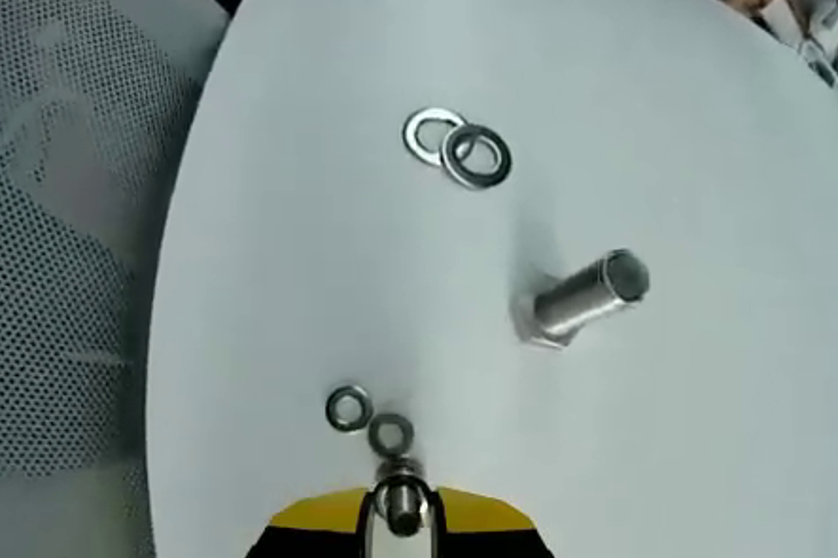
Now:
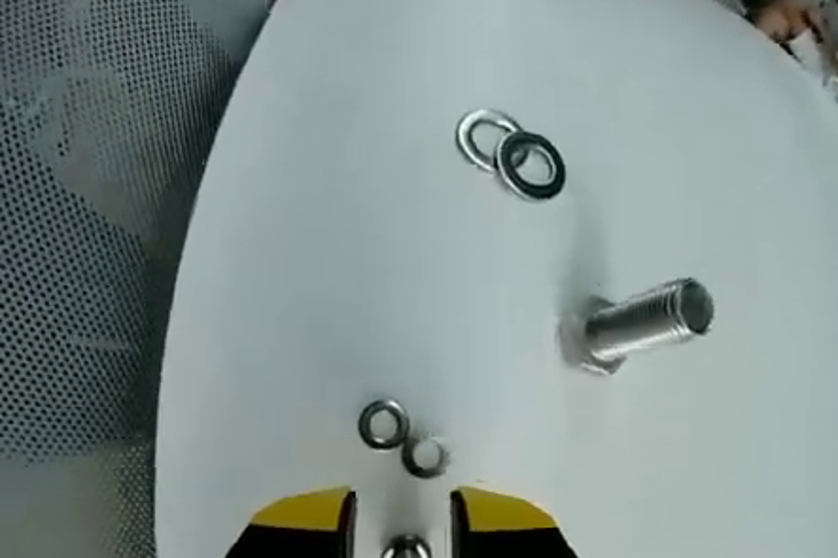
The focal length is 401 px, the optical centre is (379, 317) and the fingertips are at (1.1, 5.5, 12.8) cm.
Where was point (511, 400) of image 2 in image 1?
[468, 379]
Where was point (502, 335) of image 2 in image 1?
[454, 318]
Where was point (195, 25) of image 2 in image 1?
[155, 49]
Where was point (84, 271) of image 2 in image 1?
[69, 288]
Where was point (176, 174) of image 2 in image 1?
[148, 192]
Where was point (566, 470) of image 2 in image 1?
[526, 446]
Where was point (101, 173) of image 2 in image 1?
[77, 194]
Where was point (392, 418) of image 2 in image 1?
[356, 402]
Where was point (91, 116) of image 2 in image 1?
[65, 140]
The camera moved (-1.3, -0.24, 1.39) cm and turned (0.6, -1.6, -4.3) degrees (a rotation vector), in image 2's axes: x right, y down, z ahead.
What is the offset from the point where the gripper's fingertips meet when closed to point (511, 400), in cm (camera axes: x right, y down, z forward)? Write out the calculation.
Match in image 1: (468, 379)
Lens distortion: too large to triangulate
Depth ≈ 15.9 cm
Right of the camera ≈ 5.5 cm
Down from the camera ≈ 3.5 cm
Offset = (right, down, depth) − fingertips = (5.5, 3.5, 15.9) − (1.1, 5.5, 12.8) = (4.4, -2.0, 3.1) cm
Is that point where the fingertips would close? no
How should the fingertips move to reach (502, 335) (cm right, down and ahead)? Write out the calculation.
Match in image 1: (454, 318)
Lens distortion: too large to triangulate
Depth ≈ 16.5 cm
Right of the camera ≈ 5.2 cm
Down from the camera ≈ 0.8 cm
Offset = (right, down, depth) − fingertips = (5.2, 0.8, 16.5) − (1.1, 5.5, 12.8) = (4.1, -4.7, 3.7) cm
Is that point where the fingertips would close? no
